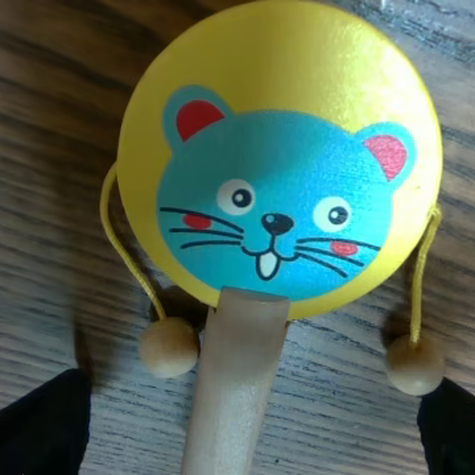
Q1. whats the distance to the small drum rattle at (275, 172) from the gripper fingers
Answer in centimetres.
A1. around 5.4 cm

